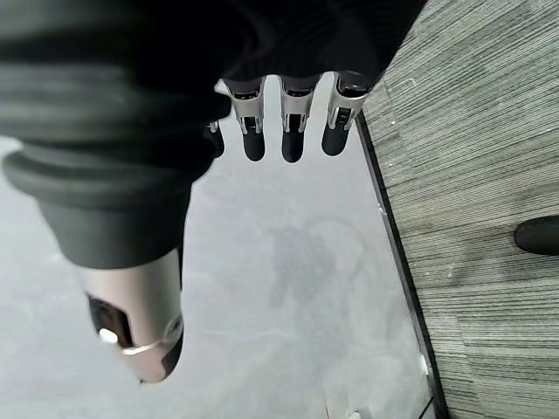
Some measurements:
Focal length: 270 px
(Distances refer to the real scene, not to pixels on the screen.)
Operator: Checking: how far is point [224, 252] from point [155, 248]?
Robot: 29.7 centimeters
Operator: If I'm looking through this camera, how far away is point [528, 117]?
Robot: 54.4 centimeters
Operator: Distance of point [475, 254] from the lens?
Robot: 62.1 centimeters
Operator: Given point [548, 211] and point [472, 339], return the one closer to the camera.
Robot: point [548, 211]
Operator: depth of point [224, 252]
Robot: 36.0 centimeters
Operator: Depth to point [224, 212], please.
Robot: 37.4 centimeters
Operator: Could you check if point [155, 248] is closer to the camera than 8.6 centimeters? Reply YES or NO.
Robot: YES
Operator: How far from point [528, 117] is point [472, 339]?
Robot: 48.6 centimeters
